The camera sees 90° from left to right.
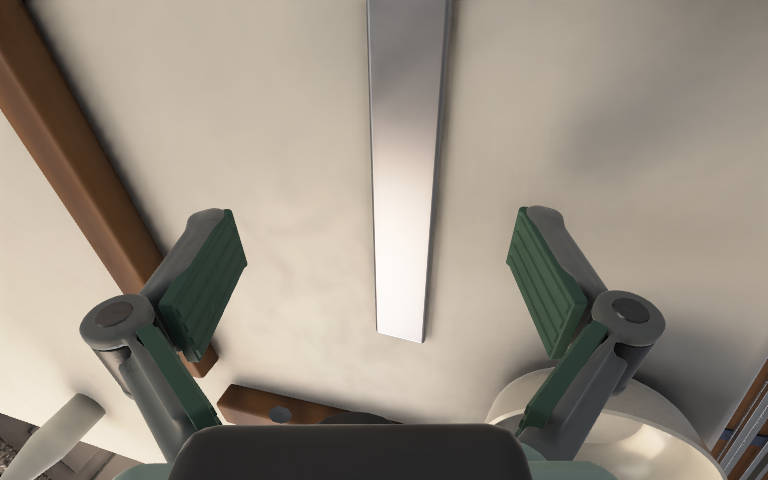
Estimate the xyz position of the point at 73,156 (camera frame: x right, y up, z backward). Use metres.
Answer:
(-0.166, 0.045, -0.204)

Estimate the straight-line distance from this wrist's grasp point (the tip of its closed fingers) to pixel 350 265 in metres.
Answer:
0.078

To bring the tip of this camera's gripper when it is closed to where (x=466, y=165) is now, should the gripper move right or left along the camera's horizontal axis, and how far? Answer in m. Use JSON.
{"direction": "right", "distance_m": 0.037}

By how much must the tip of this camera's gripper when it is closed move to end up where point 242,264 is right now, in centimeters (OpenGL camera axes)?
(-4.8, -1.1, -0.1)

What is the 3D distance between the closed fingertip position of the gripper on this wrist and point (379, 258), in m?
0.060

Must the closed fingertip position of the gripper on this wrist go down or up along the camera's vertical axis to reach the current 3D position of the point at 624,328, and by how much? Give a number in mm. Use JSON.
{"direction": "down", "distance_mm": 22}

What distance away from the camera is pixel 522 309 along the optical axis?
191 millimetres

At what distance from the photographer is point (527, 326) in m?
0.196

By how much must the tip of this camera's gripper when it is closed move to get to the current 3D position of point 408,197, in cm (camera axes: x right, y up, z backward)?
(1.4, 1.7, -3.3)

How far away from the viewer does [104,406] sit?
48.8 cm

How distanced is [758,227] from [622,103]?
6.8 centimetres

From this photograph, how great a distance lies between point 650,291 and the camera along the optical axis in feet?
0.538

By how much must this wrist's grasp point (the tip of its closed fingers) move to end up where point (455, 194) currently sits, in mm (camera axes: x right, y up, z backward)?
(34, 18, -31)

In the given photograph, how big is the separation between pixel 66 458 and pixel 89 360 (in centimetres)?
182.6

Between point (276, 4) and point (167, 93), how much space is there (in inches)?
3.03

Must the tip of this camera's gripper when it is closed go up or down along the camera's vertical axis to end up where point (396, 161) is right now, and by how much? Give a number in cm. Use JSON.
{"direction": "up", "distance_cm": 3.1}

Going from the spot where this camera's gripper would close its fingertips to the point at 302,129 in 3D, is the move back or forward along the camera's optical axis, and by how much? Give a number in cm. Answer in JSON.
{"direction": "forward", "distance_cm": 3.7}

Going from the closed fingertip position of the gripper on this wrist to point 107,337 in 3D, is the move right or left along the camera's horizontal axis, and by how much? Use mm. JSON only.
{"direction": "left", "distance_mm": 59}

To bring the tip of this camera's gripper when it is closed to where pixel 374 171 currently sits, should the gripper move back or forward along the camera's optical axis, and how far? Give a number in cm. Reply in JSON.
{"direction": "forward", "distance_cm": 3.1}

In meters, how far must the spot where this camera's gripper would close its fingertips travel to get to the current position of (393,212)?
0.042
